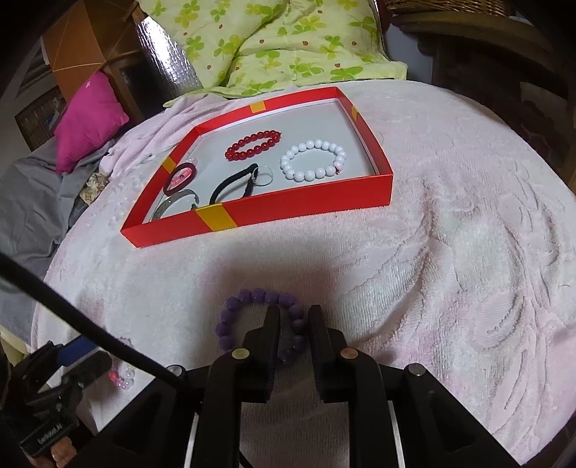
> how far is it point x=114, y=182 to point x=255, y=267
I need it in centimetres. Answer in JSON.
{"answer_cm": 60.6}
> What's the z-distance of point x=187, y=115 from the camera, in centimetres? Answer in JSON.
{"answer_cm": 43.4}
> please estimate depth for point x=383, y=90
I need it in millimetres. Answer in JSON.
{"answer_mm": 347}
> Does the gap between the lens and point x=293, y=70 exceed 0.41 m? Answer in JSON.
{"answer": true}
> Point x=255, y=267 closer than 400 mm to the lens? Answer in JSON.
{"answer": true}
